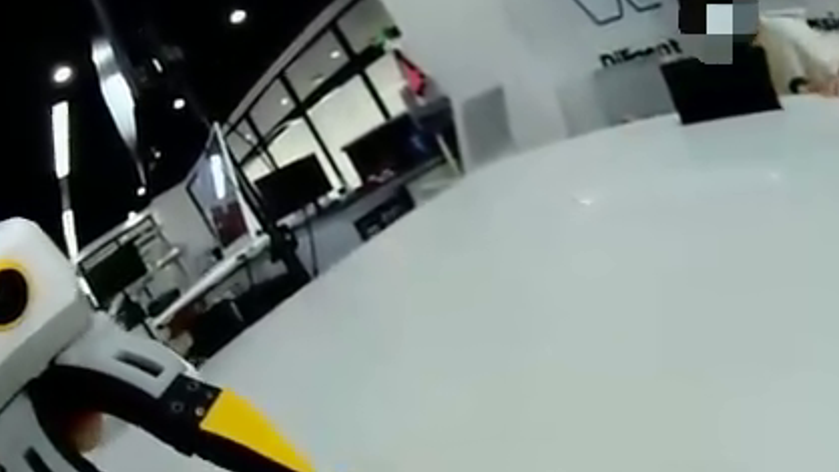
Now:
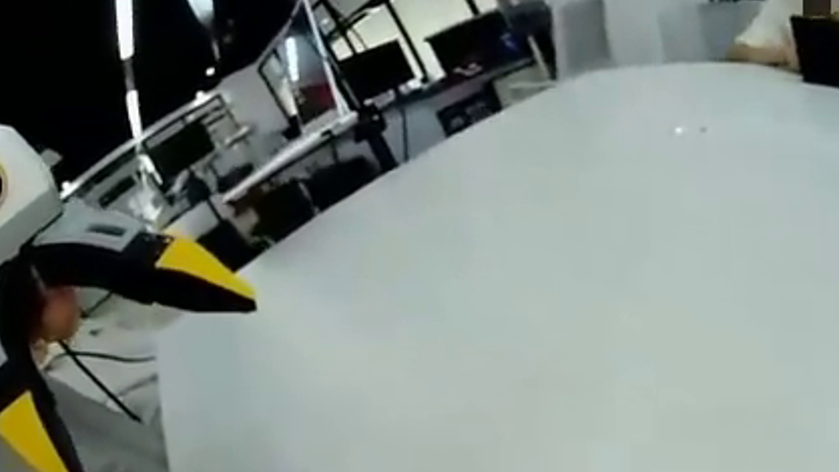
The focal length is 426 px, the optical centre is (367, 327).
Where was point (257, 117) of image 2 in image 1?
[187, 238]
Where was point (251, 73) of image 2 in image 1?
[180, 192]
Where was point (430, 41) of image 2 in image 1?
[346, 150]
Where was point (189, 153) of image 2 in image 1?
[123, 275]
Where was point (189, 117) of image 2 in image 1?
[122, 238]
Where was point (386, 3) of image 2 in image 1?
[303, 115]
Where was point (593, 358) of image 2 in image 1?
[449, 422]
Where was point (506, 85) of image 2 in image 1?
[418, 186]
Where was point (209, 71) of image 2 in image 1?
[140, 191]
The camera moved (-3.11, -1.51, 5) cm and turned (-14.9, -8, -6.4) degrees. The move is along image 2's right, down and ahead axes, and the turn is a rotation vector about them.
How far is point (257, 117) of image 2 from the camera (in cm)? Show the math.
Same point in image 1: (187, 238)
Lens distortion: too large to triangulate
Estimated depth ≈ 438.3 cm
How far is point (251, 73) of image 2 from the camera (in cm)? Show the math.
Same point in image 1: (180, 192)
Lens distortion: too large to triangulate
Estimated depth ≈ 422.6 cm
